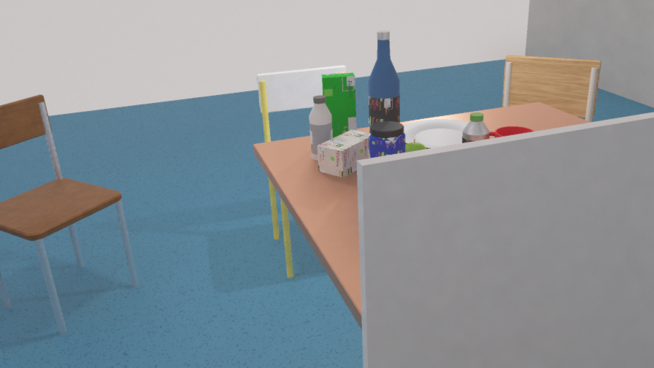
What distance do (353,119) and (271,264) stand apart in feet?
4.616

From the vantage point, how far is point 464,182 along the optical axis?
0.800 m

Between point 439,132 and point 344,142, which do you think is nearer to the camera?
point 344,142

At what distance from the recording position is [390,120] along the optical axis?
1.448 metres

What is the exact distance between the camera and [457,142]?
155.1 centimetres

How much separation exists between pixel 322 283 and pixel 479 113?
1.490 m

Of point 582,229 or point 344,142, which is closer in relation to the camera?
point 582,229

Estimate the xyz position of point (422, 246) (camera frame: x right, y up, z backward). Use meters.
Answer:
(0.131, -0.085, -0.818)

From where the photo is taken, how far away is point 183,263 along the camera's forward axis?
288.5 cm

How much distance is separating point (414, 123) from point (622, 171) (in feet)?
2.748

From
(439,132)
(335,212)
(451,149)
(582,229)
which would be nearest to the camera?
(451,149)

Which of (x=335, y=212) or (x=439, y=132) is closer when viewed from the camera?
(x=335, y=212)

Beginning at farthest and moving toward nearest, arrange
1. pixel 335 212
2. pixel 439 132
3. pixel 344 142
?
pixel 439 132 → pixel 344 142 → pixel 335 212

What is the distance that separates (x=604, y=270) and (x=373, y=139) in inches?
20.48

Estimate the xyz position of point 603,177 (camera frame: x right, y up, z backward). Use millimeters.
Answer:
(403, 9, -872)

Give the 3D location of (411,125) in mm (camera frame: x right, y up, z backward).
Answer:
(235, 164, -1667)

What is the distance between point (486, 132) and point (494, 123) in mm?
372

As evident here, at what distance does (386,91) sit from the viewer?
1.418 m

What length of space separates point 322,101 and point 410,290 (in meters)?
0.708

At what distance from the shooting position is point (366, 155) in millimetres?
1433

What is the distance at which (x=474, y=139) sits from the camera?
1334mm

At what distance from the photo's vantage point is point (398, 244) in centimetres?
80.5

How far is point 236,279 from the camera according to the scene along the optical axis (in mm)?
2728
